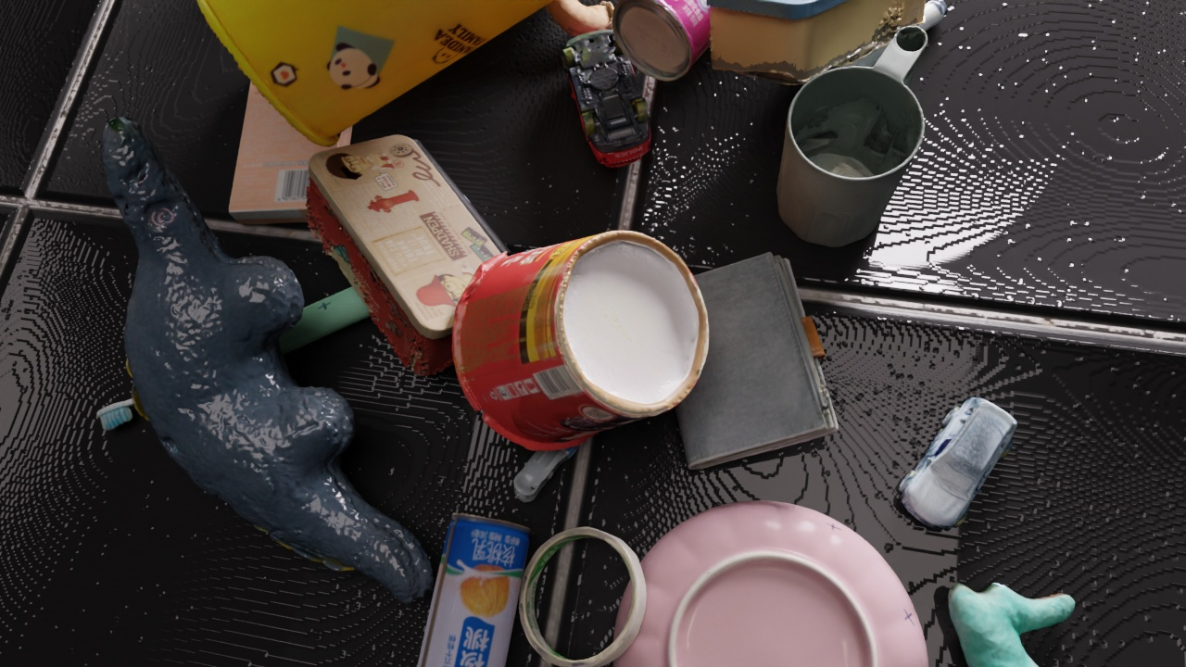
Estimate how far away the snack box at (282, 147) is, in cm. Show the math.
Opposite edges: (256, 87), (233, 218)
Actual size ~ 10.7 cm
Size in the image = sqrt((256 - 233)**2 + (218 - 87)**2) = 133 px
Focal length ~ 850 px
Depth = focal length * actual size / size in the image = 850 * 10.7 / 133 = 68.4 cm
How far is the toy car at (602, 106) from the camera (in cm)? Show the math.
Opposite edges: (595, 31), (635, 161)
Actual size ~ 10.4 cm
Size in the image = sqrt((635 - 595)**2 + (161 - 31)**2) = 136 px
Depth = focal length * actual size / size in the image = 850 * 10.4 / 136 = 65.0 cm
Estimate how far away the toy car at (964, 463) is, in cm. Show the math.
Opposite edges: (995, 404), (917, 521)
Actual size ~ 8.9 cm
Size in the image = sqrt((995 - 917)**2 + (521 - 404)**2) = 141 px
Depth = focal length * actual size / size in the image = 850 * 8.9 / 141 = 53.7 cm
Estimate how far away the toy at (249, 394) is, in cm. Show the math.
Opposite edges: (120, 116), (334, 566)
Actual size ~ 32.9 cm
Size in the image = sqrt((334 - 120)**2 + (566 - 116)**2) = 498 px
Depth = focal length * actual size / size in the image = 850 * 32.9 / 498 = 56.2 cm
